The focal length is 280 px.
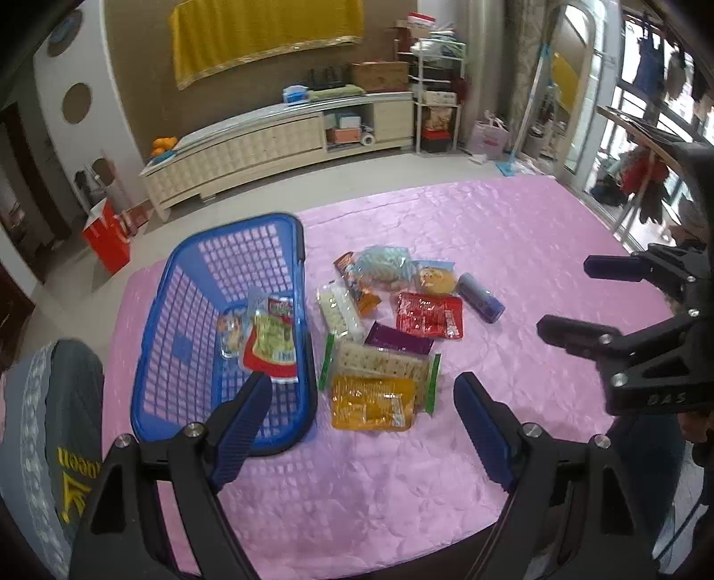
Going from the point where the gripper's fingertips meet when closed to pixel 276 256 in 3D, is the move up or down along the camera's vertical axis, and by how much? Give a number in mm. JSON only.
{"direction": "up", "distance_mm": 91}

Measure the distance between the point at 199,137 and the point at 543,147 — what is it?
8.350 ft

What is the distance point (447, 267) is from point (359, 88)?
1437mm

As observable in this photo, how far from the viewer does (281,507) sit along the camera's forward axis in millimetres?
211

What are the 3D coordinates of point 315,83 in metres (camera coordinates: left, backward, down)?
(0.282, -1.285, -1.331)

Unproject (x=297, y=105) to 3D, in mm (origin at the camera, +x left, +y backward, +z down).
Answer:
(349, -1208, -1067)

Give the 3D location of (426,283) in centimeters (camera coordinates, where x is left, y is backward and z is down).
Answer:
(-8.7, -35.8, -2.0)

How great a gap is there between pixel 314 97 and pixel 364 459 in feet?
5.27

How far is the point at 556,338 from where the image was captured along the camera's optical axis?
113mm

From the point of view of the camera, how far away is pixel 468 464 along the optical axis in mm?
231

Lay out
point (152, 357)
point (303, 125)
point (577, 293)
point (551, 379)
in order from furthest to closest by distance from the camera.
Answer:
point (303, 125)
point (577, 293)
point (551, 379)
point (152, 357)

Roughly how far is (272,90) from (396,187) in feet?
3.42

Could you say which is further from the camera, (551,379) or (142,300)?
(142,300)

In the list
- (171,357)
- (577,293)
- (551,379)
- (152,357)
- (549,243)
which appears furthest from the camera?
(549,243)

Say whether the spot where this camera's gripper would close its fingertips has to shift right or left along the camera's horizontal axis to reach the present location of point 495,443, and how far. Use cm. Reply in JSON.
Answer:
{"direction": "right", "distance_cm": 4.2}

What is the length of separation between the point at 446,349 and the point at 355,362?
11.2cm

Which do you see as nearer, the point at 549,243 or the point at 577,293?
the point at 577,293

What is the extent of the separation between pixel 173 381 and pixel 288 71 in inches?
71.16

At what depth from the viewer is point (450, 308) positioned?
349 millimetres

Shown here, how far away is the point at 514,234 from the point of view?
445 millimetres

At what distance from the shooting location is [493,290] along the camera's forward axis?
14.50 inches

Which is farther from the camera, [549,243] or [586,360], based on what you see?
[549,243]

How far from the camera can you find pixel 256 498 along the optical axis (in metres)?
0.21

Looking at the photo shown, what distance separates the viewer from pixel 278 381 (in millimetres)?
275

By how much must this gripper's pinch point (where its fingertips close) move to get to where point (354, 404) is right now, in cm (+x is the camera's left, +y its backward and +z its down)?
(0.6, -14.4, 7.7)

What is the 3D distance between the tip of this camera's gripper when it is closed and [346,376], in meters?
0.17

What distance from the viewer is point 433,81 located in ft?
3.98
